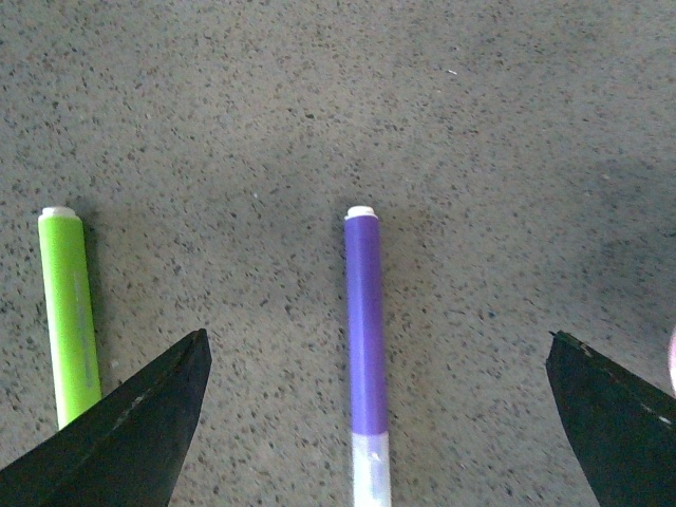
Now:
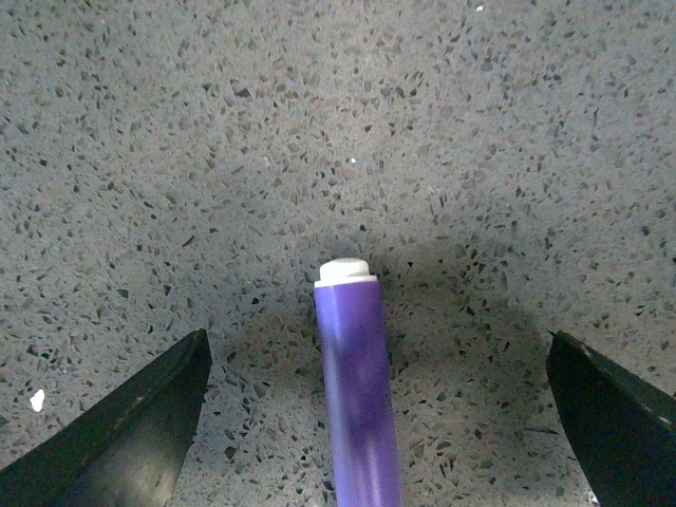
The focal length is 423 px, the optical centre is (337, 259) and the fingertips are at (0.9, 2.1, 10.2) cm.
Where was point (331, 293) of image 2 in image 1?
[355, 220]
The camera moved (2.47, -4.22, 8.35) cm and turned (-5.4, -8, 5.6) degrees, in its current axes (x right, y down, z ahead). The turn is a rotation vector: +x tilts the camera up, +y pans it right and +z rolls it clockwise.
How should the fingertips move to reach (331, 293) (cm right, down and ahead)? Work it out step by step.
In image 1: (355, 220)
Lens distortion: small
Corrected for the turn = (355, 220) rotated by (5.4, 8, -5.6) degrees = (409, 174)
Shift in y = 174 − 293 = -119 px
Pixels from centre = 174 − 259 = -85 px
Depth = (focal length × move down − pixels from centre × move ahead) / shift = (423 × (-4.22) − (-85) × 8.35) / (-119) = (-1785.06 − (-709.75)) / (-119) = -1075.31 / (-119) = 9.0 cm
Right of the camera = (x − centre x) × depth / focal length = (331 − 337) × 9.0 / 423 = -0.1 cm
Down from the camera = (y − centre y) × depth / focal length = (293 − 259) × 9.0 / 423 = 0.7 cm
From the fingertips = (right, down, depth) − fingertips = (-0.1, 0.7, 9.0) − (0.9, 2.1, 10.2) = (-1.0, -1.4, -1.2) cm
Would the fingertips close on that exact spot? maybe
